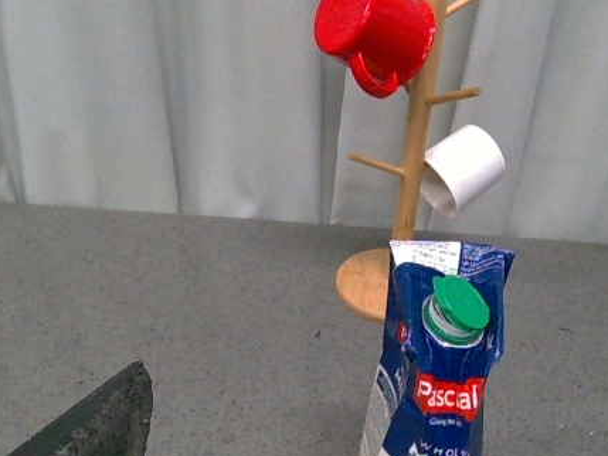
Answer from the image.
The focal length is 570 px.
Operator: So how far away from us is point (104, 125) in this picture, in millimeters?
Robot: 703 mm
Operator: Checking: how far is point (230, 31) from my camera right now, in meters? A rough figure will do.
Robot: 0.64 m
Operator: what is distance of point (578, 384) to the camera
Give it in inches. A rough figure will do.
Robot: 19 in
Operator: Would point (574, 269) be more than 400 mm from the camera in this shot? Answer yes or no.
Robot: yes
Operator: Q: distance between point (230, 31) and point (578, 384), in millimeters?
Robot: 507 mm
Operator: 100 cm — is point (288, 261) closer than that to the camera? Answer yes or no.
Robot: yes
